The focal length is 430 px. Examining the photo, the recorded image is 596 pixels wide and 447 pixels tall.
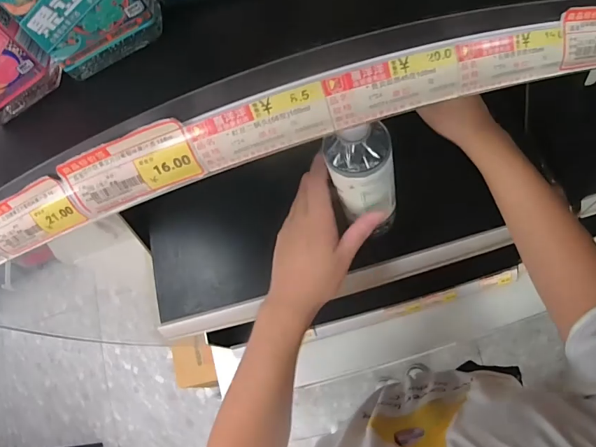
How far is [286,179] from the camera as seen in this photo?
1.890 feet

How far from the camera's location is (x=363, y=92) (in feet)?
0.603

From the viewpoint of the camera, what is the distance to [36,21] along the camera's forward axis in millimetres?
181

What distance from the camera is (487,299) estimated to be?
2.439 ft

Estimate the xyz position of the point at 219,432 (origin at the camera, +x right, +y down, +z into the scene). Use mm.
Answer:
(-86, 221, 414)

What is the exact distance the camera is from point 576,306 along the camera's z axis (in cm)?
36.2

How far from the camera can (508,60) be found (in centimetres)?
17.5

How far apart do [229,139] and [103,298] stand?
2216 millimetres

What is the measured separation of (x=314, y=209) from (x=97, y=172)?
0.259 meters

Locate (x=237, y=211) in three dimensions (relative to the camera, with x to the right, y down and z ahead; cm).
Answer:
(-8.2, -1.7, 58.3)

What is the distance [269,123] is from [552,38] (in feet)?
0.472

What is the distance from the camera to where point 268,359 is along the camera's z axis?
1.344ft

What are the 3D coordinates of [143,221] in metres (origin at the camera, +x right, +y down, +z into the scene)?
(-0.229, -0.005, 0.610)

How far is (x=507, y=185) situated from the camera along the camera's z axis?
40.1cm

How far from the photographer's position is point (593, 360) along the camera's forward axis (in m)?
0.298

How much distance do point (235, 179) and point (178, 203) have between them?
3.56 inches
